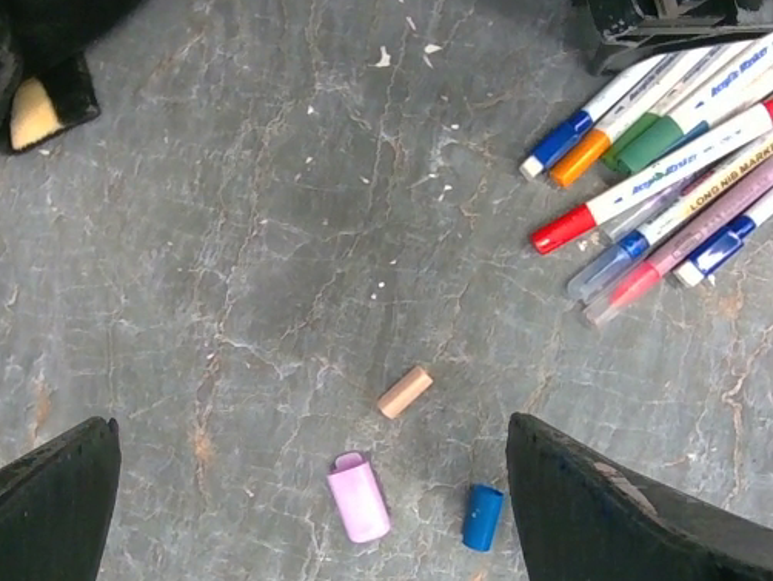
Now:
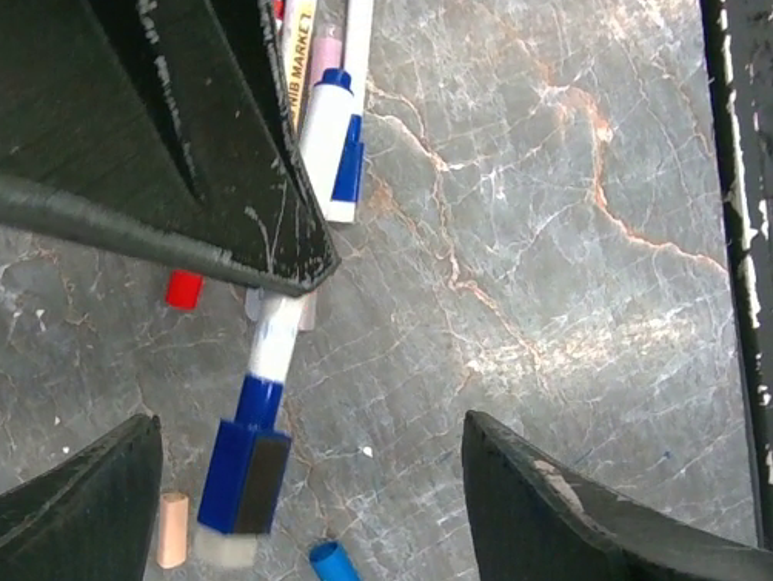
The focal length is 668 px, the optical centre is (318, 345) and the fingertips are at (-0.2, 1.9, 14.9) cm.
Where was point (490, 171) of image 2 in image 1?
out of view
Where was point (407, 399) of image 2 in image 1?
[628, 442]
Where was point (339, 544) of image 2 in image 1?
[502, 496]
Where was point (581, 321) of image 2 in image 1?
out of view
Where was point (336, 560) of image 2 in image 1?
[494, 501]
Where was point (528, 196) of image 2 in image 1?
out of view
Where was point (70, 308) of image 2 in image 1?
[469, 201]
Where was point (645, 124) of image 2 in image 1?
out of view
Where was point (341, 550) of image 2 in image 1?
[500, 500]
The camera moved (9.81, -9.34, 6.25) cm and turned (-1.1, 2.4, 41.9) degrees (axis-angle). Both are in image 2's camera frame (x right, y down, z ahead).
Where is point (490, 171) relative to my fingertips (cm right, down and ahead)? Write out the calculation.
Same point in image 1: out of view, so can't triangulate
Depth by eye ≈ 26.8 cm
Right of the camera = (x - centre x) · depth / focal length = (490 - 318) · 26.8 / 668 = 6.9 cm
Down from the camera = (y - centre y) · depth / focal length = (171 - 345) · 26.8 / 668 = -7.0 cm
Offset = (right, down, depth) - fingertips = (6.9, -7.0, 26.8) - (-0.2, 1.9, 14.9) = (7.1, -8.9, 11.9) cm
Would closing now pinch that exact spot? no
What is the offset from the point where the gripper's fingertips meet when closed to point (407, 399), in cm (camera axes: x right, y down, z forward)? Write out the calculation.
Same point in image 1: (628, 442)
Lens distortion: small
Without the rotation = (628, 442) rotated by (1.1, -2.4, -41.9) degrees = (578, 211)
Shift in y = 211 - 399 = -188 px
Pixels from centre = 211 - 345 = -134 px
Depth = (focal length · move down - pixels from centre · move ahead) / shift = (668 · (-9.34) - (-134) · 6.25) / (-188) = (-6239.12 - (-837.5)) / (-188) = -5401.62 / (-188) = 28.7 cm
Right of the camera = (x - centre x) · depth / focal length = (407 - 318) · 28.7 / 668 = 3.8 cm
Down from the camera = (y - centre y) · depth / focal length = (399 - 345) · 28.7 / 668 = 2.3 cm
Offset = (right, down, depth) - fingertips = (3.8, 2.3, 28.7) - (-0.2, 1.9, 14.9) = (4.0, 0.4, 13.8) cm
Would closing now pinch that exact spot? no
